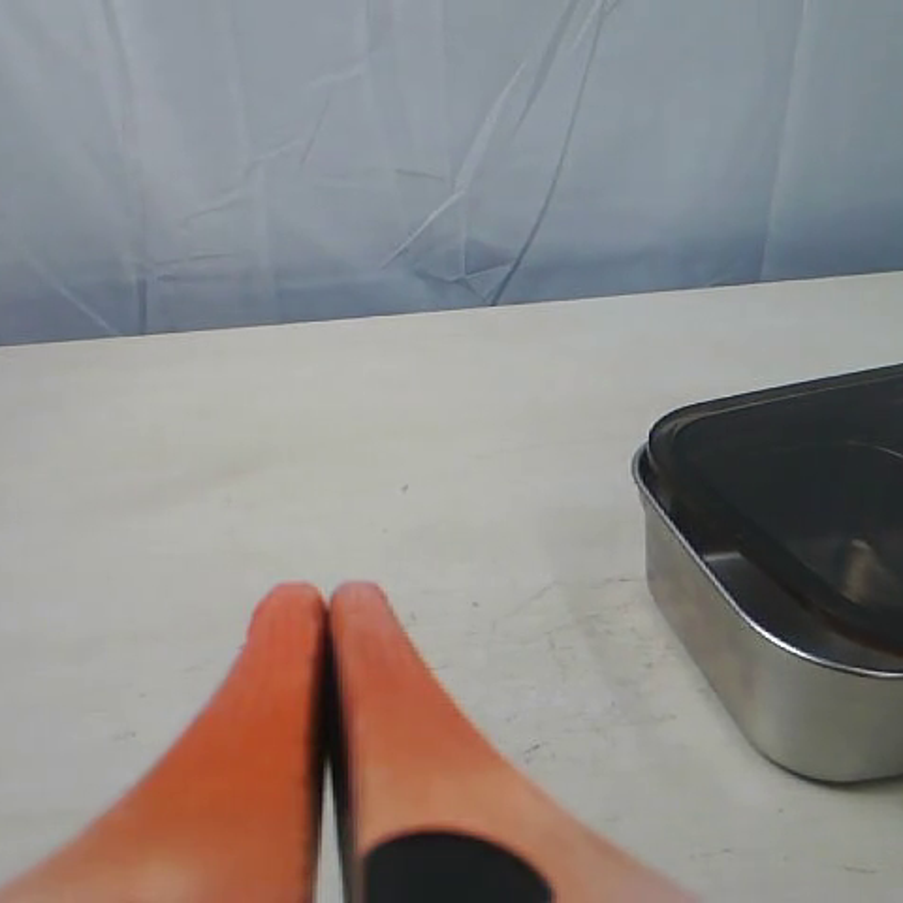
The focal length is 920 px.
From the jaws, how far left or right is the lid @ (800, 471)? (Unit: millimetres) right 187 mm
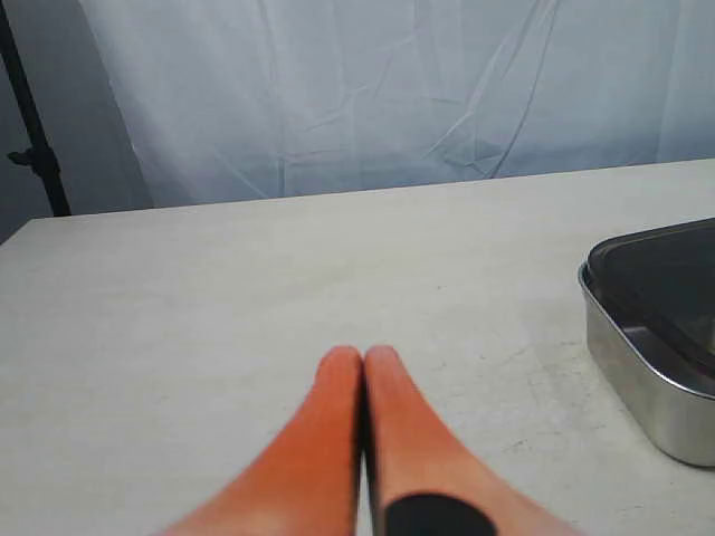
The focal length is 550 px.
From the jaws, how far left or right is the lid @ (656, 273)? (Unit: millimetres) right 194 mm
